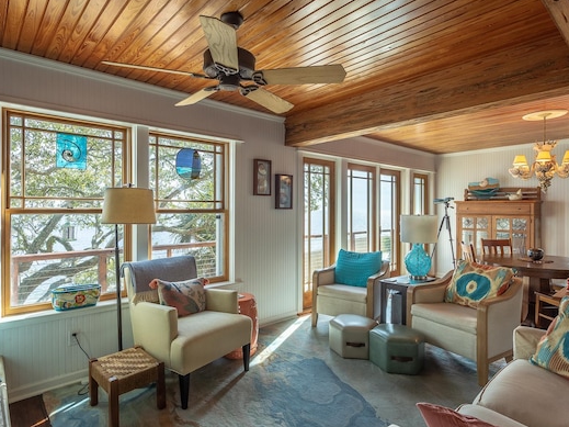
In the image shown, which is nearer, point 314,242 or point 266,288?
point 266,288

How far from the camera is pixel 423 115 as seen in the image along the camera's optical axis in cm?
297

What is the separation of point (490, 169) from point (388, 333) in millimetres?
4573

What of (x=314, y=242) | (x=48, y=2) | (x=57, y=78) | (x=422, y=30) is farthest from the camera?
(x=314, y=242)

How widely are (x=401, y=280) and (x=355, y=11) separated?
2.75m

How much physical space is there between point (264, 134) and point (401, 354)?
2.66 metres

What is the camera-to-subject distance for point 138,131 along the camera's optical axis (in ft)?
10.2

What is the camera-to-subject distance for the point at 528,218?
5346 millimetres

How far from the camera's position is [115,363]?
92.4 inches

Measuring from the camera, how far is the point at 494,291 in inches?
119

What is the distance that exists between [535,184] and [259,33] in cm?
564

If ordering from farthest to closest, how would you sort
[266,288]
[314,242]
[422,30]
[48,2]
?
[314,242], [266,288], [422,30], [48,2]

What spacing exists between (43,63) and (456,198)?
21.6ft

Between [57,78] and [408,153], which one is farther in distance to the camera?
[408,153]

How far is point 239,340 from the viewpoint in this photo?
2.84m

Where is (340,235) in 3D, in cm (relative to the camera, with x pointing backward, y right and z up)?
(-508, 80, -32)

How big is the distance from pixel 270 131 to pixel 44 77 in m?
2.24

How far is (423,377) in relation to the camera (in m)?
2.87

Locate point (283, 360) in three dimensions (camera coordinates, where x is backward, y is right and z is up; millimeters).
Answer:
(-3138, -14, -1318)

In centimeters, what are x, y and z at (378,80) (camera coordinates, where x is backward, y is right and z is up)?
(-311, 83, 117)

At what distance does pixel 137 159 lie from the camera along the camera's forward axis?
3.10 m

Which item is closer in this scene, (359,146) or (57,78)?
(57,78)

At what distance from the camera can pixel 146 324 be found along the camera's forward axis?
8.61 ft
